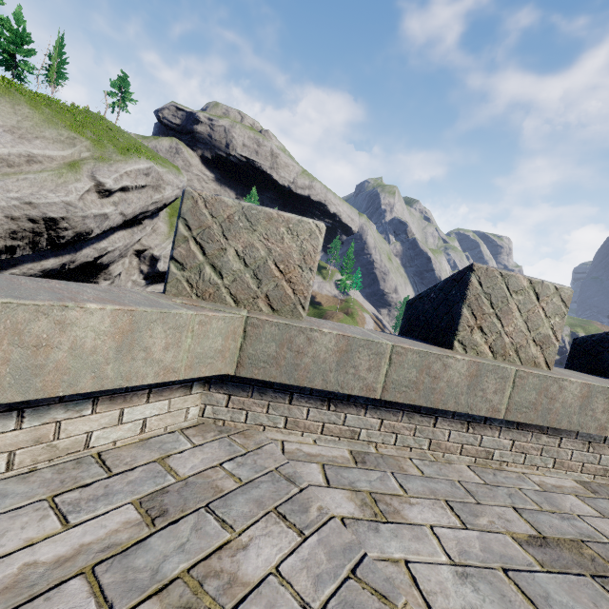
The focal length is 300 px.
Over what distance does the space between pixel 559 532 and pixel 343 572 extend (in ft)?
6.15

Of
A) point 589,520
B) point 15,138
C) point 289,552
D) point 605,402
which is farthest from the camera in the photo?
point 15,138

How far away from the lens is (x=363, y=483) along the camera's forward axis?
2336 mm

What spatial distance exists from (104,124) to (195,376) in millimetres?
47467

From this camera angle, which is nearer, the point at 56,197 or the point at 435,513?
the point at 435,513

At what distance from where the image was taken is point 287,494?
2.05 m

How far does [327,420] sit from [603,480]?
10.8 feet

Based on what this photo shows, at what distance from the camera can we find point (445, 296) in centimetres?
358

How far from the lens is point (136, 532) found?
5.06 feet

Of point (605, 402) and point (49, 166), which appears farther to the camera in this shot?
point (49, 166)

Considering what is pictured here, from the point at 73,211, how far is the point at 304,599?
3435cm

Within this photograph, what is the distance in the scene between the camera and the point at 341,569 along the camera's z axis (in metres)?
1.57

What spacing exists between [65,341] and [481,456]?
12.2 feet

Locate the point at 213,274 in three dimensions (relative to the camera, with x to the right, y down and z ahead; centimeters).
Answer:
(-85, -28, 284)

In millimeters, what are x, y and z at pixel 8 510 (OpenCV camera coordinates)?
(-1452, 1009, 1491)

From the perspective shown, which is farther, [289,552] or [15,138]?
[15,138]

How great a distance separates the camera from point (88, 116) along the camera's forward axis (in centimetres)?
3731

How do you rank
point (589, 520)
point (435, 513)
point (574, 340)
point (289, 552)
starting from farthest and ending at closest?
point (574, 340)
point (589, 520)
point (435, 513)
point (289, 552)

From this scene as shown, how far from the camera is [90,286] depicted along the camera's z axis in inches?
90.2

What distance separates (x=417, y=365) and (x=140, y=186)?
38857 mm

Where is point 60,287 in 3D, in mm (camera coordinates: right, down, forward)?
(-1582, -108, 1974)

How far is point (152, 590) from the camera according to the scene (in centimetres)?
130

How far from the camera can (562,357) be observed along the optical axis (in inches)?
3054
